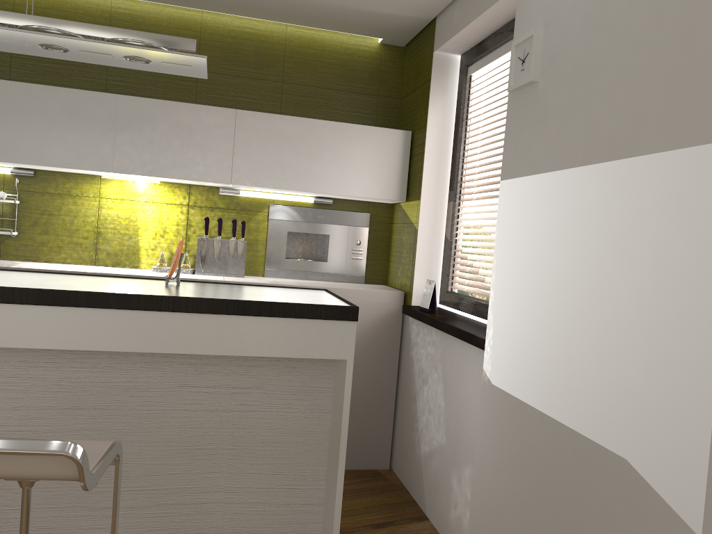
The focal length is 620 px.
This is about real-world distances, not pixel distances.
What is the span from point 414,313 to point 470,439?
2.85 feet

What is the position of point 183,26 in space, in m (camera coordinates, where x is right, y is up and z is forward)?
(-1.05, 1.46, 3.76)

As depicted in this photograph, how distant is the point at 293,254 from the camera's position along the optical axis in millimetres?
3983

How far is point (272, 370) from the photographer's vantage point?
239cm

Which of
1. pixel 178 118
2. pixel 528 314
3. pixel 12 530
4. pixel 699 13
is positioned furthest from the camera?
pixel 178 118

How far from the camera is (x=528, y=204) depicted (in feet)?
6.94

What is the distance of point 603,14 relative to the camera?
1767 millimetres

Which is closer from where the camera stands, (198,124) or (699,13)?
(699,13)

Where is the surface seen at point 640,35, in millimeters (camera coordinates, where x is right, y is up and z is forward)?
(740, 603, 1603)

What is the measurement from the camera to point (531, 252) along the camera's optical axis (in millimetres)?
2073

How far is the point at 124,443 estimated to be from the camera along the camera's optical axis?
2.28 metres

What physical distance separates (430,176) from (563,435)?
2.05 meters

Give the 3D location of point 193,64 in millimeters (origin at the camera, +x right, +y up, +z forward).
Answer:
(-614, 766, 2331)

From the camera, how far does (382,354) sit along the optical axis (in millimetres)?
3688

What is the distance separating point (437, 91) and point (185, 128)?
146cm

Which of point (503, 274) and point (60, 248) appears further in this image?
point (60, 248)

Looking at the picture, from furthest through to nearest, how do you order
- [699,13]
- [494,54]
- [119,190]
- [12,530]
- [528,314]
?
[119,190] > [494,54] > [12,530] > [528,314] > [699,13]

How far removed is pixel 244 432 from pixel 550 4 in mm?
1889

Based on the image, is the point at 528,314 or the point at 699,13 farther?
the point at 528,314

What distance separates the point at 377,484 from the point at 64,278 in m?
2.04

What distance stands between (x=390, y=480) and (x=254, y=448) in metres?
1.43

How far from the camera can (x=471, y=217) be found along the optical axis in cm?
334

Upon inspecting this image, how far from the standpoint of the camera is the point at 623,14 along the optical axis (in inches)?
66.1
